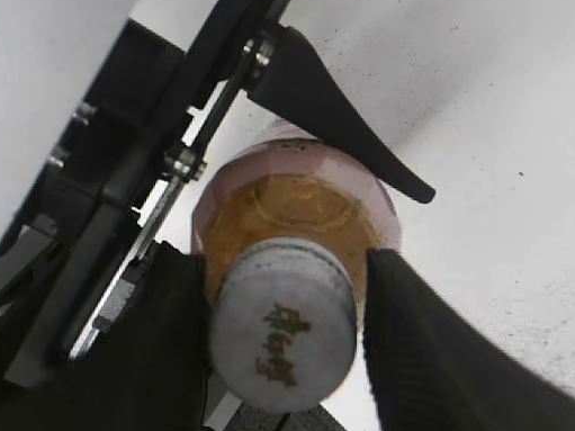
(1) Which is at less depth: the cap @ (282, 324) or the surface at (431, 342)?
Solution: The surface at (431, 342)
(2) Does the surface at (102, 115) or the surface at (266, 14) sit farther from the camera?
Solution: The surface at (266, 14)
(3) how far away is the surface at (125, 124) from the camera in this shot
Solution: 13.0 cm
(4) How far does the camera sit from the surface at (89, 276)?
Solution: 15.8 cm
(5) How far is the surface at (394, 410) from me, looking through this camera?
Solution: 9.8 cm
